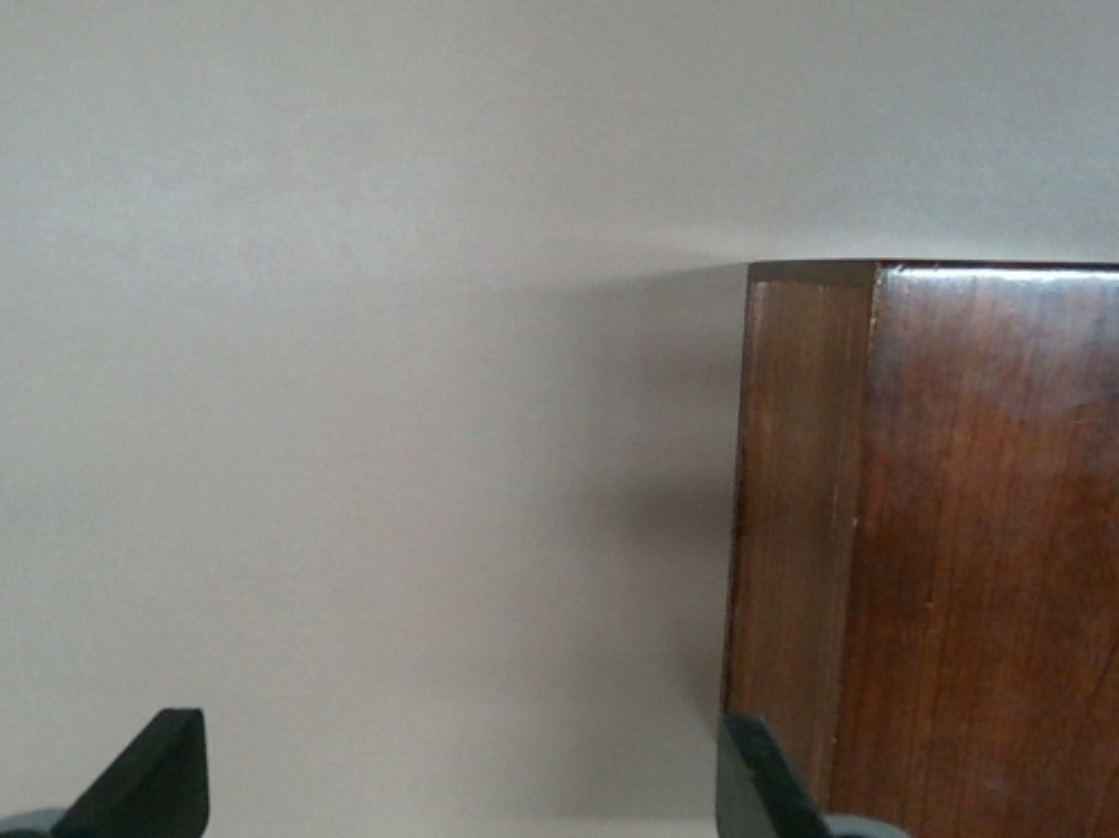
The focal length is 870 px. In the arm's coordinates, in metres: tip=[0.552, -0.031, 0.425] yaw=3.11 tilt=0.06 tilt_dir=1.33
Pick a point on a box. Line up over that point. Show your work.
Box: at (1005, 556)
Where the gripper would land: (509, 429)
Offset right in the picture: about 0.226 m
Offset up in the picture: about -0.031 m
Picture right, in the arm's axes = (cos(yaw), sin(yaw)) = (cos(3.11), sin(3.11)) = (-1.000, 0.032)
Picture up, in the arm's axes = (-sin(yaw), cos(yaw)) = (-0.032, -1.000)
Move = offset right * picture right + offset up * picture up = 0.226 * (-1.000, 0.032) + (-0.031) * (-0.032, -1.000) = (-0.225, 0.038) m
Target = tip + move = (0.552, -0.031) + (-0.225, 0.038) = (0.327, 0.007) m
Distance to move = sqrt((-0.225)^2 + 0.038^2) = 0.228 m
Lined up already (within 0.02 m)? 0.228 >= 0.02, so no
